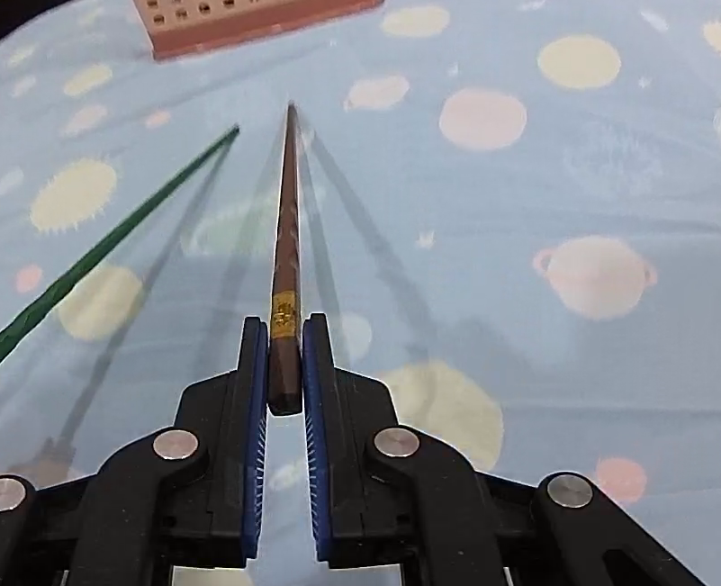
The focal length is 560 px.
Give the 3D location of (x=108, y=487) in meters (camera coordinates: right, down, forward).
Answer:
(-0.034, 0.029, 0.071)

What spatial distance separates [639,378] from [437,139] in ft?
0.516

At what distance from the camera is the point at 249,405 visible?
0.308 feet

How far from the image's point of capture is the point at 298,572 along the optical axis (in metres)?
0.169

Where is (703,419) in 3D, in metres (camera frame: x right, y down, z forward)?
(0.125, 0.051, 0.173)

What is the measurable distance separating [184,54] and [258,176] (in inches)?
6.85

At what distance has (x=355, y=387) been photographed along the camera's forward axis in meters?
0.103

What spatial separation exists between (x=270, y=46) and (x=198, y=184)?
0.143 meters

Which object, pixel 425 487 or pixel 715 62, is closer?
pixel 425 487

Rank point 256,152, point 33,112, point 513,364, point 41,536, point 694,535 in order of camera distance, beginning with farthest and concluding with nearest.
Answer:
point 33,112, point 256,152, point 513,364, point 694,535, point 41,536

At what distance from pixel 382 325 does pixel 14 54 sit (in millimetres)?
526

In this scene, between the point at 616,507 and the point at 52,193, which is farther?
the point at 52,193

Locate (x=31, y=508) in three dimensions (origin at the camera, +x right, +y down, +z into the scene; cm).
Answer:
(-4.5, 3.3, 6.6)

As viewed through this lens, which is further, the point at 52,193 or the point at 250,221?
the point at 52,193

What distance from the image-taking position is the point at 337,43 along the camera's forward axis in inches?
13.88

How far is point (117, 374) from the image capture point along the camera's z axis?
0.226 meters

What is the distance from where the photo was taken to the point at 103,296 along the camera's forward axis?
254 mm

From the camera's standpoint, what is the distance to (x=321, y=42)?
357 mm

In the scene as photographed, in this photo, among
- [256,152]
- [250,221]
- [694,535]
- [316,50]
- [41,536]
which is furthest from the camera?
[316,50]

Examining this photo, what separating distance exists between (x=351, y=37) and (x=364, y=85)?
64 mm

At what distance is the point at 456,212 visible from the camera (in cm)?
24.9

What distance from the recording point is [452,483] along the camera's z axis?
0.078m

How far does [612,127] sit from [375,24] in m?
0.187
